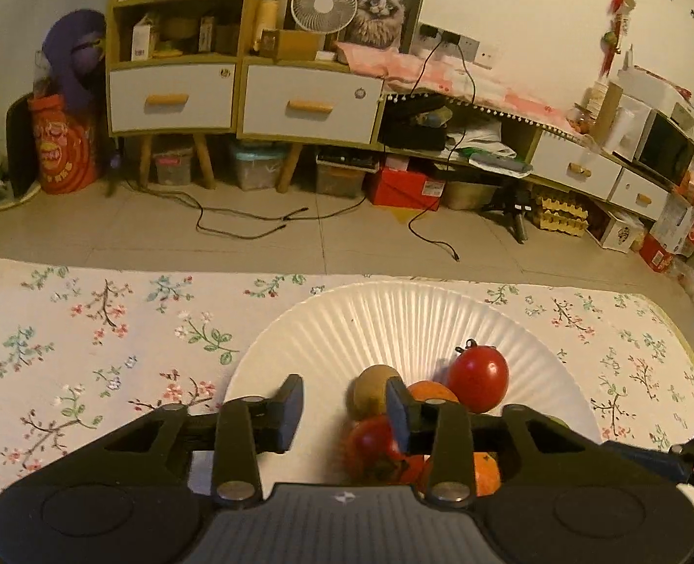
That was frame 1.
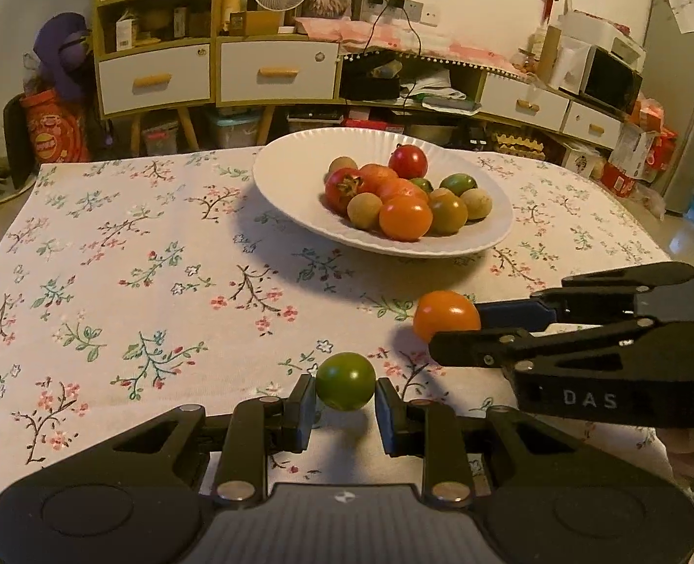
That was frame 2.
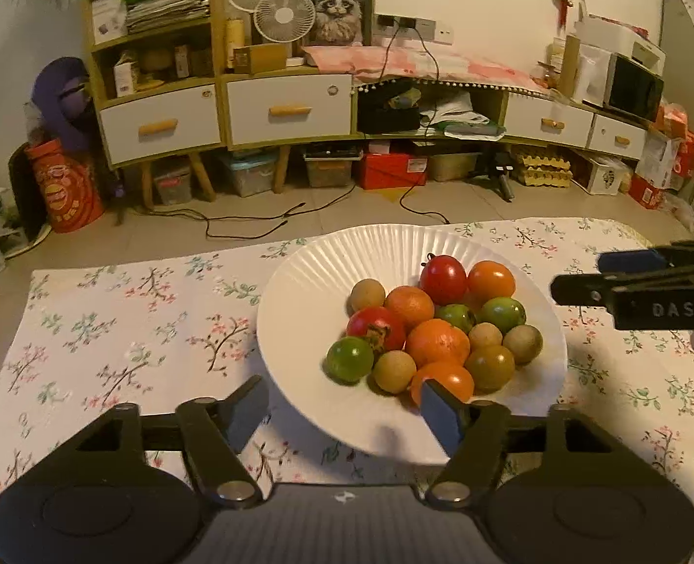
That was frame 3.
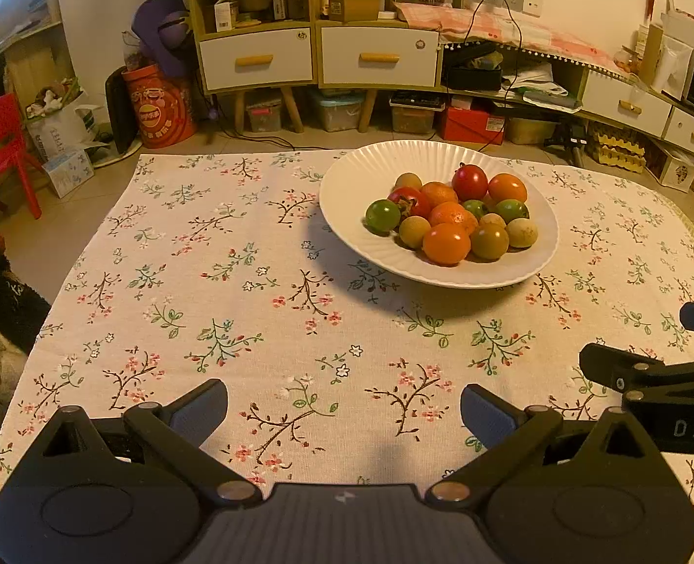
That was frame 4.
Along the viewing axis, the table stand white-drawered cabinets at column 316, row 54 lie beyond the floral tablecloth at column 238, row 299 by 0.706 m.
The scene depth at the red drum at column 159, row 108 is 1.114 m.
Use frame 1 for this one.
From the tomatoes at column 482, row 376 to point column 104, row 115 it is 1.268 m.
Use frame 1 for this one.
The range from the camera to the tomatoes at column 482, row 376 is 0.185 m.
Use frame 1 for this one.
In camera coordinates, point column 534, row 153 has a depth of 1.050 m.
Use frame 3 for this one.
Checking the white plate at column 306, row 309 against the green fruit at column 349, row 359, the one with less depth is the green fruit.
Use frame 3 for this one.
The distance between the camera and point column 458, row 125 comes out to 1.066 m.
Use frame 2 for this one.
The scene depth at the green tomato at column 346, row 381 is 0.143 m.
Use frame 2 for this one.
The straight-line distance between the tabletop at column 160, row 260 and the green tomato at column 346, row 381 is 0.173 m.
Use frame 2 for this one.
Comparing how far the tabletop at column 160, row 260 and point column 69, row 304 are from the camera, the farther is the tabletop at column 160, row 260.
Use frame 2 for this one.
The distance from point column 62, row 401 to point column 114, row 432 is 0.041 m.
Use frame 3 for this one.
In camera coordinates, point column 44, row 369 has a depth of 0.225 m.
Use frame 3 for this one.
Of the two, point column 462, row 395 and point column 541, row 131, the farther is point column 541, row 131.
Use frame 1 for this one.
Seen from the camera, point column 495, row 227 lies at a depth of 1.192 m.
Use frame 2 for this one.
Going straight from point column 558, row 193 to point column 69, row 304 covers 0.538 m.
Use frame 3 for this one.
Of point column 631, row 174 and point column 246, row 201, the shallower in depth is point column 246, row 201.
